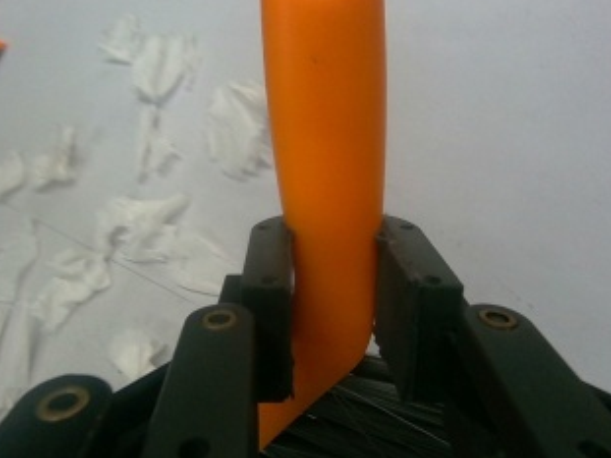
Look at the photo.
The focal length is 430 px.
1. Depth estimate for the spot at pixel <305, 22>, please. Measure in m. Digits only.
0.079
2. Hey, which is nearer the camera, the spot at pixel <95, 207> or the orange handle located at <325, 130>?
orange handle located at <325, 130>
3. How far apart are the orange handle located at <325, 130> and the spot at pixel <503, 120> in real space, point to point? Measure in m. Digits only.
0.132
4. Where along the depth axis is the spot at pixel <331, 183>, counting from the camera? Measure in m. Digits only.
0.089
